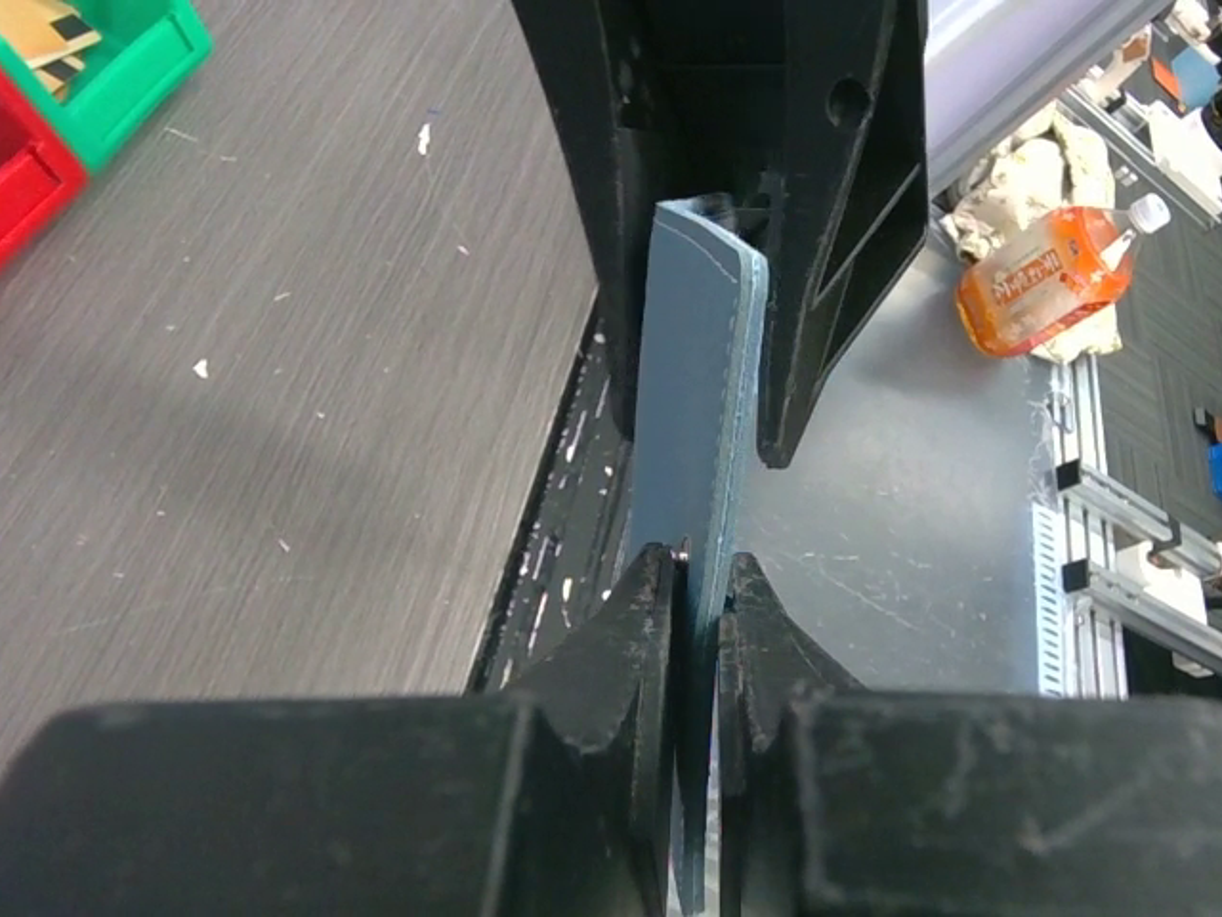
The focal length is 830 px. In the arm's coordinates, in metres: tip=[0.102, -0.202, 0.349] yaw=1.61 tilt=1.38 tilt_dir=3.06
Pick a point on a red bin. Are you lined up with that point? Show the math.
Red bin: pixel (4, 176)
Where the gripper would land, going straight down: (351, 769)
Gap right in the image ≈ -0.208 m
Gap up in the image ≈ 0.240 m
Image right, in the arm's axes = (cos(yaw), sin(yaw)) = (cos(1.61), sin(1.61)) = (-0.039, 0.999)
Image up, in the arm's axes = (-sin(yaw), cos(yaw)) = (-0.999, -0.039)
Move = gap right × image right + gap up × image up = -0.208 × (-0.039, 0.999) + 0.240 × (-0.999, -0.039) = (-0.232, -0.217) m
New position = tip + move = (0.102, -0.202) + (-0.232, -0.217) = (-0.130, -0.419) m
Length of the move = √((-0.232)² + (-0.217)²) = 0.318 m
Lined up (within 0.02 m)? 0.318 ≥ 0.02, so no
